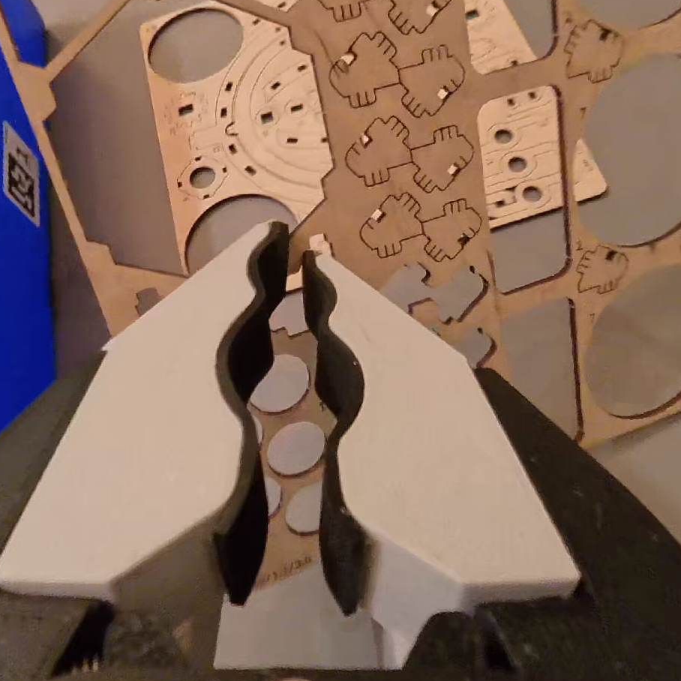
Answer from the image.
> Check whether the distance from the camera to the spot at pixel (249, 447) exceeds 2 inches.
Yes
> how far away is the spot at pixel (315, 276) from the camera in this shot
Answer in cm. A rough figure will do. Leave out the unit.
12
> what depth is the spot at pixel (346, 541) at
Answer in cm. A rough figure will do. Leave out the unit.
8
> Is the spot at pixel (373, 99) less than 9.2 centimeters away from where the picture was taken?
No
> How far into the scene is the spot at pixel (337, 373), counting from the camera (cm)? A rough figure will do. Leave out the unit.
11
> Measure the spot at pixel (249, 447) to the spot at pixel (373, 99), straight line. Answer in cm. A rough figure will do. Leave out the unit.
10
